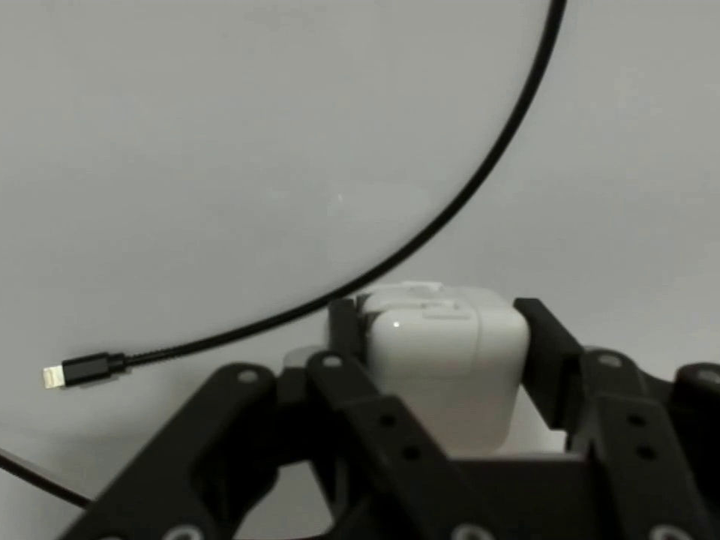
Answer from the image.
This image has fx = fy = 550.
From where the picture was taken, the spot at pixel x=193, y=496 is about 8.4 cm away.
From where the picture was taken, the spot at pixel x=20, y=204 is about 16.0 cm away.
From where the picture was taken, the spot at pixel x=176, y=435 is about 9.7 cm away.
